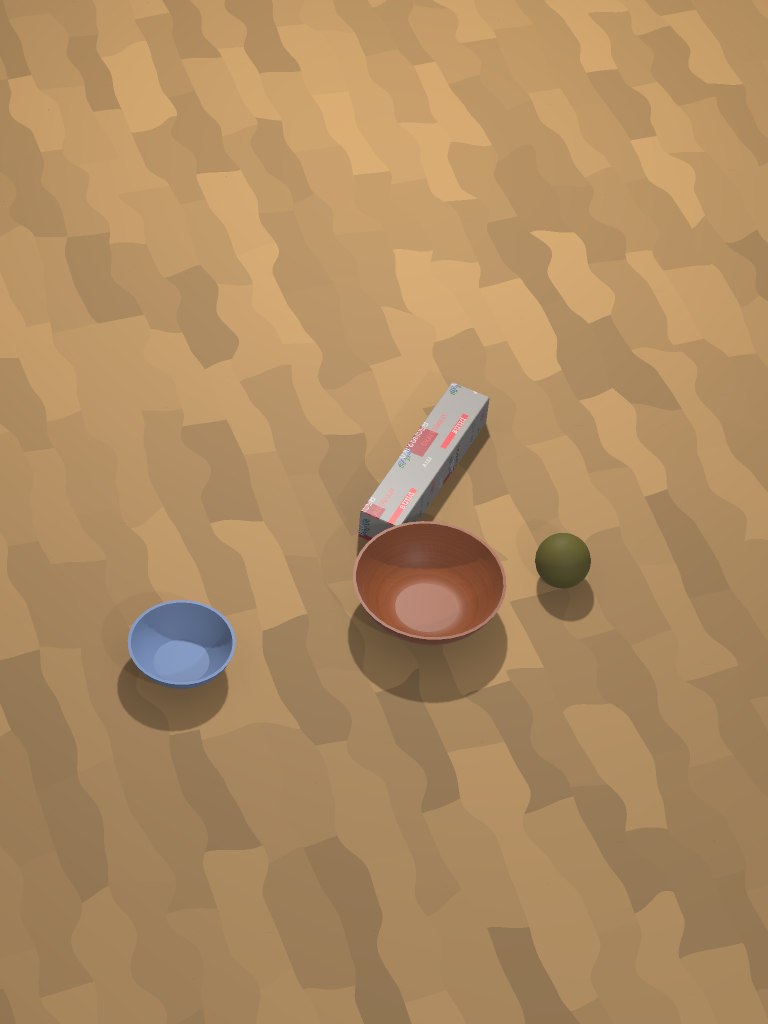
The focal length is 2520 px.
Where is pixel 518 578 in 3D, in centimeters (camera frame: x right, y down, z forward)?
(13.8, 6.8, 257.9)

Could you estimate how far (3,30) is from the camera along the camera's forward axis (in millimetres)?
3108

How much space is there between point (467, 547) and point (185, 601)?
11.57 inches

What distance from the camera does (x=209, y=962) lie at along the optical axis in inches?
88.88

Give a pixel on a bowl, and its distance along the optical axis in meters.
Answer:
(181, 643), 2.489 meters

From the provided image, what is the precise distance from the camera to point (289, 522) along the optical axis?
2.609 metres

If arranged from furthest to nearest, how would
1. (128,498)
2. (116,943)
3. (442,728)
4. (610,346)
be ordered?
(610,346), (128,498), (442,728), (116,943)

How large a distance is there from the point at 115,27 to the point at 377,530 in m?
0.889

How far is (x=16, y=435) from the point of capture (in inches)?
104.87

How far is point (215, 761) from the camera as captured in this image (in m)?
2.403

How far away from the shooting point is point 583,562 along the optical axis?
8.335 ft

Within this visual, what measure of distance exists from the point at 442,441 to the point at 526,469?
0.333 feet

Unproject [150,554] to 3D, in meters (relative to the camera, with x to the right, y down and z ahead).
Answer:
(-0.238, 0.043, 2.568)

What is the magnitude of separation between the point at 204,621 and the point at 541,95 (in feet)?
3.092

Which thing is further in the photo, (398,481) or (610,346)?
(610,346)

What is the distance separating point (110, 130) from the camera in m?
2.998

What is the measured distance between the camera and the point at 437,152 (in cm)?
301.1

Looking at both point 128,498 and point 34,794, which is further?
point 128,498
